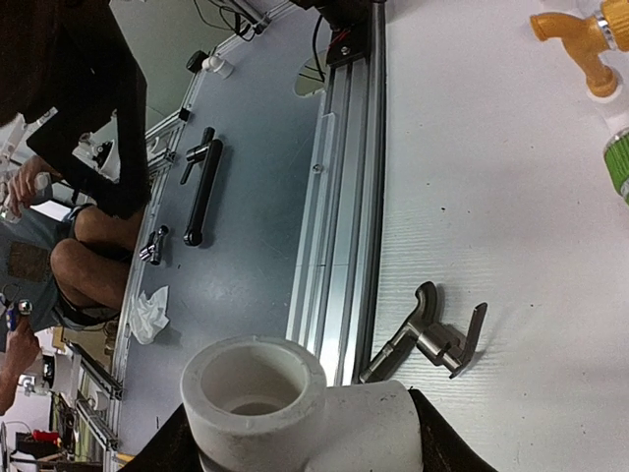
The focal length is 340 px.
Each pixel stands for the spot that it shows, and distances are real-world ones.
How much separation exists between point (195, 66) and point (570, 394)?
1037 mm

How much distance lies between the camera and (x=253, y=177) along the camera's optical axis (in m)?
0.496

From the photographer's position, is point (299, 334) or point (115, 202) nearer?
point (115, 202)

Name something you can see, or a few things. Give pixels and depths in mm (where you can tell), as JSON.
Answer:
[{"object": "gold faucet", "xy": [580, 34]}, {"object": "grey faucet", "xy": [432, 334], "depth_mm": 256}]

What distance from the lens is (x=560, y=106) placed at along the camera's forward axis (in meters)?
0.252

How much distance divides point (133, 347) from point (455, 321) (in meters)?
0.580

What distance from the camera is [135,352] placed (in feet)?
1.870

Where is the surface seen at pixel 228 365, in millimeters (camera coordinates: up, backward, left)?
(-32, -78, 19)

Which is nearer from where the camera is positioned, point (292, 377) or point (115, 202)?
point (292, 377)

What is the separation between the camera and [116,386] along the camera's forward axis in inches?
22.25

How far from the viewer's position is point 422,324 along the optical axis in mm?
268

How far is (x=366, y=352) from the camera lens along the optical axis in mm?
310

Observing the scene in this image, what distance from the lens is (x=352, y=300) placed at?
0.329 m

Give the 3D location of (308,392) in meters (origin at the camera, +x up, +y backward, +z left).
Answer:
(-0.033, -0.066, 0.000)

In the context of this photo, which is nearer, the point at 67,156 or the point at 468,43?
the point at 67,156

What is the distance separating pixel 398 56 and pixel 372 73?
4.7cm

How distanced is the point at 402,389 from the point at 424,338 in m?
0.196

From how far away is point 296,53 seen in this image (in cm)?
55.0
